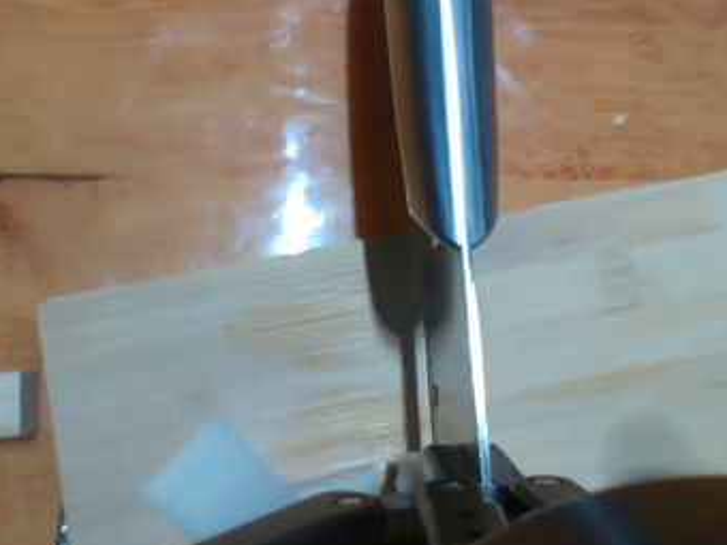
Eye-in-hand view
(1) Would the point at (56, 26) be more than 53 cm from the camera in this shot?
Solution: No.
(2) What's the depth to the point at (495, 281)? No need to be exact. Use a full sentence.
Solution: The z-distance from the camera to the point at (495, 281) is 30 cm.
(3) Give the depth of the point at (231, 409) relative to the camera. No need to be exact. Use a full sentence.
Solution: The camera is separated from the point at (231, 409) by 29 cm.
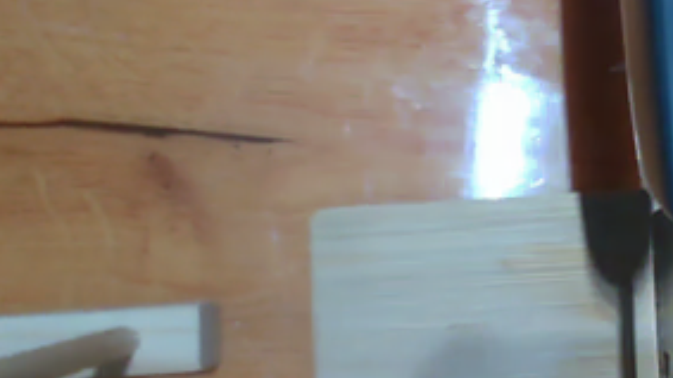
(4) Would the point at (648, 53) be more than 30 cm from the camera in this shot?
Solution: No.
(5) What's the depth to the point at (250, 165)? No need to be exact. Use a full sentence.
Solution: The z-distance from the camera to the point at (250, 165) is 34 cm.
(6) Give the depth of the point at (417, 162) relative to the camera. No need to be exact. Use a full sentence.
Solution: The camera is separated from the point at (417, 162) by 33 cm.
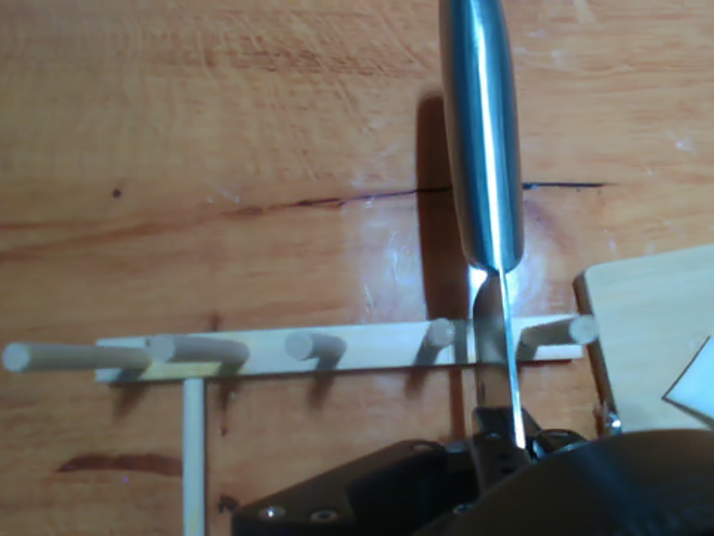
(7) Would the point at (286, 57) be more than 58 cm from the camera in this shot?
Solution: No.
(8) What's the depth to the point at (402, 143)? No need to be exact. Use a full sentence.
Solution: The z-distance from the camera to the point at (402, 143) is 33 cm.
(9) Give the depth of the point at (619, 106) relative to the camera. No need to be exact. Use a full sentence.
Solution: The camera is separated from the point at (619, 106) by 32 cm.
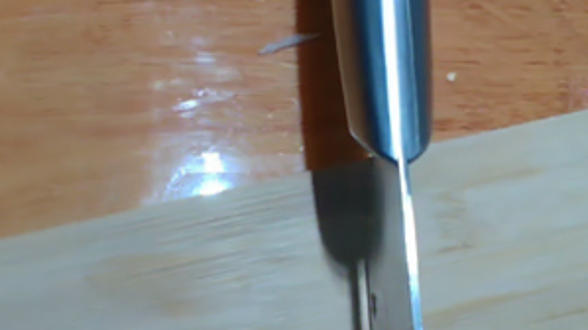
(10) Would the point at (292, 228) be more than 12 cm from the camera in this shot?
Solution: Yes.
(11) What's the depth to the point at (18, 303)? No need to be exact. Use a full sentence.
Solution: The z-distance from the camera to the point at (18, 303) is 28 cm.
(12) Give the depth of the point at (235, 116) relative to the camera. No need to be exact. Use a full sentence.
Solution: The camera is separated from the point at (235, 116) by 31 cm.
